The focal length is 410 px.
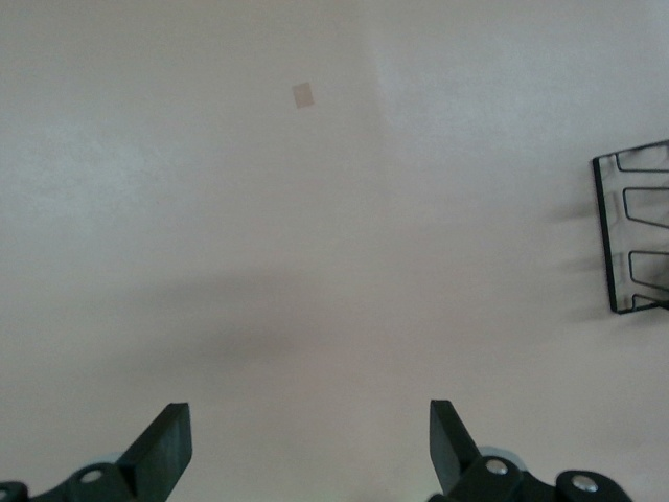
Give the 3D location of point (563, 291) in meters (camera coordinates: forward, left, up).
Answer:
(0.579, -0.326, -0.051)

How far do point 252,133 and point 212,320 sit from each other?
27.6 cm

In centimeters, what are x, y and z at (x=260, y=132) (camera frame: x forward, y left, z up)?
(55.1, 10.5, 16.8)

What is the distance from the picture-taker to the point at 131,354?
613 mm

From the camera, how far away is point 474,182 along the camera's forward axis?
556mm

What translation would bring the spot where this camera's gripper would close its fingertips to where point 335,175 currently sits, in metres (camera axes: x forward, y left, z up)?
(0.395, -0.007, 0.173)

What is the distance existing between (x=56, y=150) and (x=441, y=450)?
0.641 meters

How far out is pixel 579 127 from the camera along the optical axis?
54.0cm

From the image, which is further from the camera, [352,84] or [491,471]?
[352,84]

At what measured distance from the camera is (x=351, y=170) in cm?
55.8

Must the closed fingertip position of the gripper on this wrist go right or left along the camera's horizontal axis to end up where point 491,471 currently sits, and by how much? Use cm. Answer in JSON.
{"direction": "right", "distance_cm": 4.9}

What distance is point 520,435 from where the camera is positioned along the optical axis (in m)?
0.620

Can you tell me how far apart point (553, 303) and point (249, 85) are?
526 mm

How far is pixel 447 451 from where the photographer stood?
123mm

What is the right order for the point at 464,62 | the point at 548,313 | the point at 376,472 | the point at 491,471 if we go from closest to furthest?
the point at 491,471
the point at 464,62
the point at 548,313
the point at 376,472

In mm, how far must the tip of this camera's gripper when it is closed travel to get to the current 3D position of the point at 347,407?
487

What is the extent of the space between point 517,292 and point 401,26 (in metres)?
0.397

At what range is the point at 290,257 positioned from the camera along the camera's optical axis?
581 millimetres

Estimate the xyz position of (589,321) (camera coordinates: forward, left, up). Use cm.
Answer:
(58.6, -36.6, -9.6)

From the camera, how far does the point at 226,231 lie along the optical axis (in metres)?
0.577

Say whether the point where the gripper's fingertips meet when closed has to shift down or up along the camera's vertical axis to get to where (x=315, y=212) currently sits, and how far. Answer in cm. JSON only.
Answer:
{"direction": "up", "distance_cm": 12.2}

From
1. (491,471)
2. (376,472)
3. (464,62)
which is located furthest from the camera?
(376,472)

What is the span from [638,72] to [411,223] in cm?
35.2

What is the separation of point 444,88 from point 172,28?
368 mm

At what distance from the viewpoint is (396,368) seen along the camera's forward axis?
23.88 inches

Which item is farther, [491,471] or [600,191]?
[600,191]

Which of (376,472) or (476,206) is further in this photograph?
(376,472)
